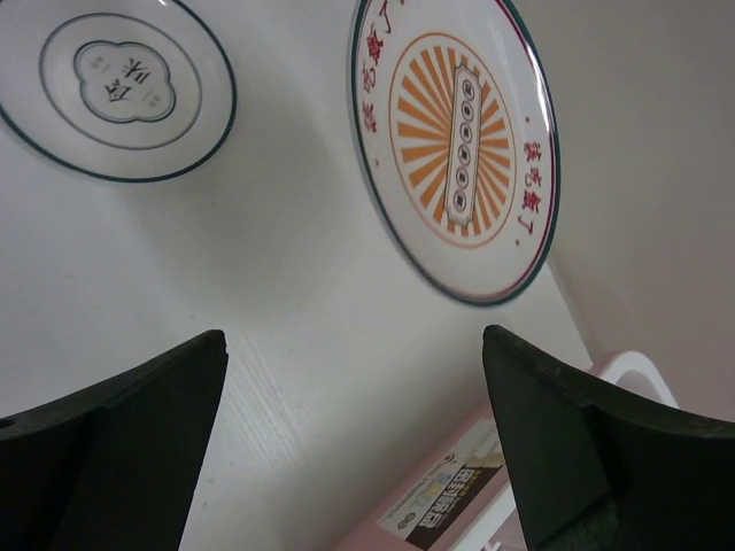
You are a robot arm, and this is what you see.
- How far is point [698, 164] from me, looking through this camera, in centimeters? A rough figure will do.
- Estimated at 43 cm.
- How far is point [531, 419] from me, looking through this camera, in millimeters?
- The camera is 104 mm from point [531, 419].
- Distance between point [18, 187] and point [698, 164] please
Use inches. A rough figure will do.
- Just about 23 in.
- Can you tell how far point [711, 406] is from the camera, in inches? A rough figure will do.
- Roughly 21 in.
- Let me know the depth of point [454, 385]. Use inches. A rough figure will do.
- Looks like 19 in.
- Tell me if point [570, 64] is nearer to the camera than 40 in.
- yes
